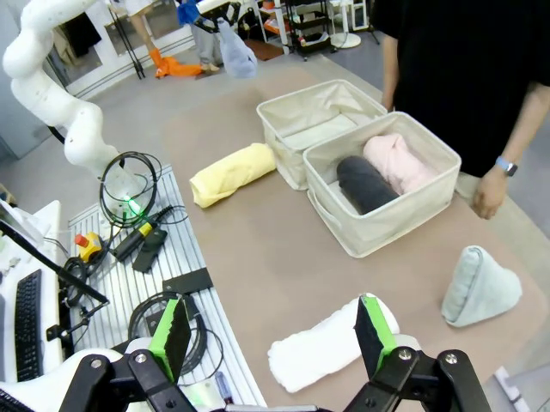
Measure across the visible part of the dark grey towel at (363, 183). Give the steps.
Physical size ≈ 9.0 cm
Endpoints: (347, 197), (377, 171)
Size in the image = √((377 − 347)² + (197 − 171)²) = 40 px
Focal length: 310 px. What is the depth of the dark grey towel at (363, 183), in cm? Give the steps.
Distance = focal length × physical size ÷ size in the image = 310 × 9.0 ÷ 40 = 69.8 cm
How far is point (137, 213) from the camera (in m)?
1.004
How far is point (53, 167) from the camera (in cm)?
282.9
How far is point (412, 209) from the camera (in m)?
0.576
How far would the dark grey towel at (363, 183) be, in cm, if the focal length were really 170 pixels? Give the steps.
Distance = focal length × physical size ÷ size in the image = 170 × 9.0 ÷ 40 = 38.2 cm
